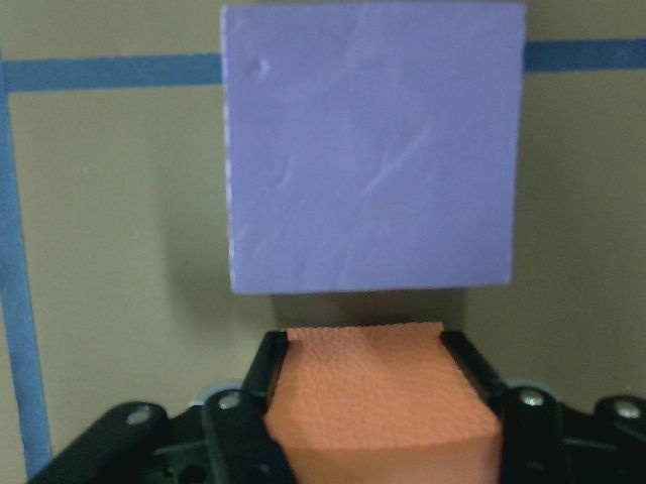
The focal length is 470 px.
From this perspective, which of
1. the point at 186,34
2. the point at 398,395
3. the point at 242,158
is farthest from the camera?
the point at 186,34

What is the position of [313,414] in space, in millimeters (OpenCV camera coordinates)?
(-4, 43, 117)

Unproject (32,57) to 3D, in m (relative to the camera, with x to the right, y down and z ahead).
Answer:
(-0.097, -0.059, 0.152)

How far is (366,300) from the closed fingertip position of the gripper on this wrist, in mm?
19

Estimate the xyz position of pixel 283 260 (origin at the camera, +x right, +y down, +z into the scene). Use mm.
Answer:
(-10, 4, 102)

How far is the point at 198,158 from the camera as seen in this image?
15.8cm

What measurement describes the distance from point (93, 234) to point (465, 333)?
134 millimetres

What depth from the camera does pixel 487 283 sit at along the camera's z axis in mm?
102

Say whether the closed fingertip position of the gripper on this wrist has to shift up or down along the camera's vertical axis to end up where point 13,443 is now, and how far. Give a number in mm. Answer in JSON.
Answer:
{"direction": "down", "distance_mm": 36}

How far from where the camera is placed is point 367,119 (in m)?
0.098

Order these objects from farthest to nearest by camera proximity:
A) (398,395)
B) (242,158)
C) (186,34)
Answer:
(186,34), (398,395), (242,158)

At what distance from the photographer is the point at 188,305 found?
6.52 inches

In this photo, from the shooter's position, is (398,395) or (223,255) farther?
(223,255)

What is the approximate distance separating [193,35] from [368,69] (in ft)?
0.271

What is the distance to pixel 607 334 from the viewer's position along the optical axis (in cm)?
17.0

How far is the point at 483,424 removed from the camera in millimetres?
112

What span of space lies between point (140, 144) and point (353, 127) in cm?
9.0

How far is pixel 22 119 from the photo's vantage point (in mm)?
155

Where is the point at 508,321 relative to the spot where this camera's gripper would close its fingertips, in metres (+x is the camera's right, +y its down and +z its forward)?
(0.052, -0.010, 0.010)

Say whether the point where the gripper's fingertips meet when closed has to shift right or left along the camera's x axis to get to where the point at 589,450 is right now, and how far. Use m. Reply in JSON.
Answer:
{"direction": "right", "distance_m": 0.042}

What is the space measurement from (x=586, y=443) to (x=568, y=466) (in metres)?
0.023

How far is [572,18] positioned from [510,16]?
7.8 centimetres

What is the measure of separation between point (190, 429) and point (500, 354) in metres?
0.115

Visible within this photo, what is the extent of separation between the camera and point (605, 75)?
15.7 cm

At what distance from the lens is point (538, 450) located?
3.31 inches

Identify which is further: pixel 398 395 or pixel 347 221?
pixel 398 395

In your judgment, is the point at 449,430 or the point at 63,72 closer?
the point at 449,430
